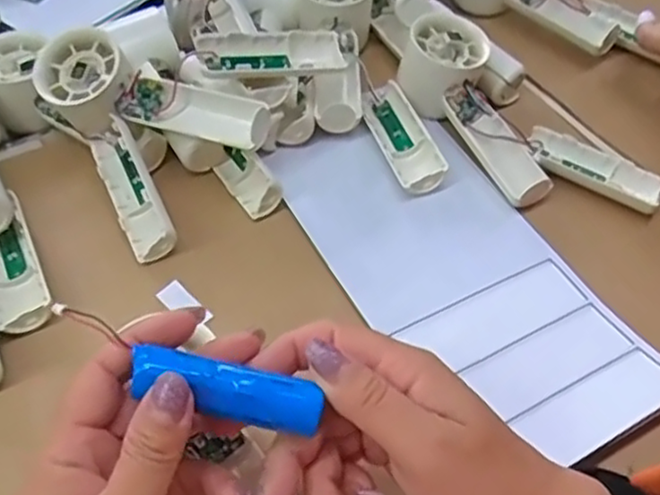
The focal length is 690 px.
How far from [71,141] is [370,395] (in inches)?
12.98

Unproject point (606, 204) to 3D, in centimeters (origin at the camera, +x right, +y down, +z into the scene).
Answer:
(18.5, -2.9, 46.3)

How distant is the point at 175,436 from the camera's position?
250 millimetres

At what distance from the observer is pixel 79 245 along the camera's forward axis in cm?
43.8

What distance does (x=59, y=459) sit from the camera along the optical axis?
0.245 m

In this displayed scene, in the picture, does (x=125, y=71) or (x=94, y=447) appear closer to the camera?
(x=94, y=447)

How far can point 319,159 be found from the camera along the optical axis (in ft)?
1.575

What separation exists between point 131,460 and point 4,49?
371 mm

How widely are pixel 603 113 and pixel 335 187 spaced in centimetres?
24.1

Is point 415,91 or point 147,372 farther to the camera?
point 415,91

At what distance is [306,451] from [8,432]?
176 millimetres

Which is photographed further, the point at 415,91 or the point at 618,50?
the point at 618,50

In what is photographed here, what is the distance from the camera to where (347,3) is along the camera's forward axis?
52.6 cm

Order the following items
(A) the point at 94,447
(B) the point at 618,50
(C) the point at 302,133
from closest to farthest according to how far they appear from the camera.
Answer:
1. (A) the point at 94,447
2. (C) the point at 302,133
3. (B) the point at 618,50

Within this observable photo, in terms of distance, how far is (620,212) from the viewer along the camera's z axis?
46.0 centimetres

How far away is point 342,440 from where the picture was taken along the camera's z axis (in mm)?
295

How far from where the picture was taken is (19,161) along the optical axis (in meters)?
0.479

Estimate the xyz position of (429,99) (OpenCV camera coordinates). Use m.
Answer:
(0.072, -0.106, 0.499)

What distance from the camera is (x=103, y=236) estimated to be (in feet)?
1.449

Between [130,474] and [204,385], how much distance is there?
0.040 m

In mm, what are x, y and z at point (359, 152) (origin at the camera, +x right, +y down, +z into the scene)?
(20, -66, 480)

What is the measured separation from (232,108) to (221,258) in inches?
3.77

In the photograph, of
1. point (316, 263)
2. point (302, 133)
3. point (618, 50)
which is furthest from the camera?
point (618, 50)
